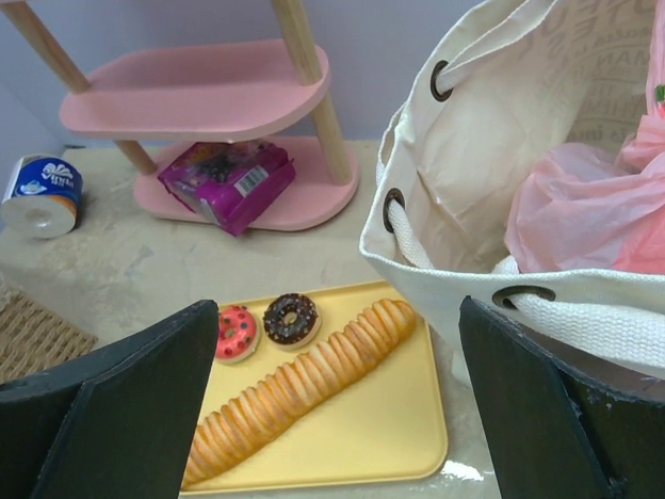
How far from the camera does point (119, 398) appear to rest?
0.08 m

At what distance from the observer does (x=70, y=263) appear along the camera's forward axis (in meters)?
0.69

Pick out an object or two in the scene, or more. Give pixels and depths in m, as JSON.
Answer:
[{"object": "canvas bag", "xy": [471, 155], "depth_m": 0.312}, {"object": "pink bag", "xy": [588, 208], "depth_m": 0.257}]

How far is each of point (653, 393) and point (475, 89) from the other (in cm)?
27.0

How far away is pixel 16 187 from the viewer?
2.204ft

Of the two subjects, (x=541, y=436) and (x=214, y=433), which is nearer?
(x=541, y=436)

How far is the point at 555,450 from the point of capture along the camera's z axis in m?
0.08

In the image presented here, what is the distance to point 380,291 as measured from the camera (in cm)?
51.5

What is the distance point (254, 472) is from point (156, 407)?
0.39m

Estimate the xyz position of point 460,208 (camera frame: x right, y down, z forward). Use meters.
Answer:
(0.102, -0.032, 0.331)

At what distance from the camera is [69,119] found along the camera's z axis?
560 mm

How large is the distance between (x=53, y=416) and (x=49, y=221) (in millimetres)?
778

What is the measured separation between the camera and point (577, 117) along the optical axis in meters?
0.40

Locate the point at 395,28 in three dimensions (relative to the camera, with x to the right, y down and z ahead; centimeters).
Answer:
(8.2, -28.6, 54.3)

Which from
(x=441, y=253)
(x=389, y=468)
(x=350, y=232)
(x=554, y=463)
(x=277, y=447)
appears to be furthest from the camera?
(x=350, y=232)

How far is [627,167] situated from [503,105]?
9.5 centimetres

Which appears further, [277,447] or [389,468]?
[277,447]

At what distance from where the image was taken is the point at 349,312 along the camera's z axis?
508 millimetres
